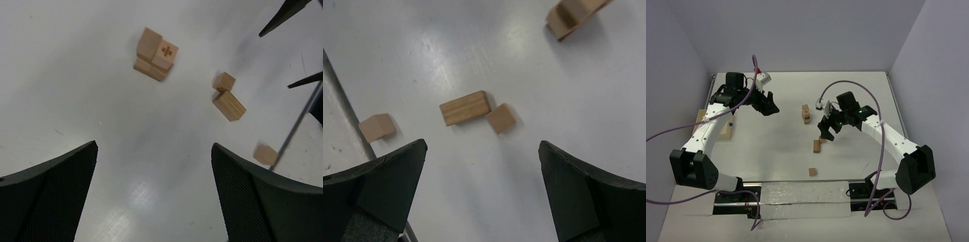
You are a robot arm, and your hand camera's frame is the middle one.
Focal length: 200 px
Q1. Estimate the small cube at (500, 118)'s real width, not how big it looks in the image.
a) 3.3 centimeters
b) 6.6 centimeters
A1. a

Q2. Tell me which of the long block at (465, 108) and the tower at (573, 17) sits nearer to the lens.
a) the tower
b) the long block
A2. a

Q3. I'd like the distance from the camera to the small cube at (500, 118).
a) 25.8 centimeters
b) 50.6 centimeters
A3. a

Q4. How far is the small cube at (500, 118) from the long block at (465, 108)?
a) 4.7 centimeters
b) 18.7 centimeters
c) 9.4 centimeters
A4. a

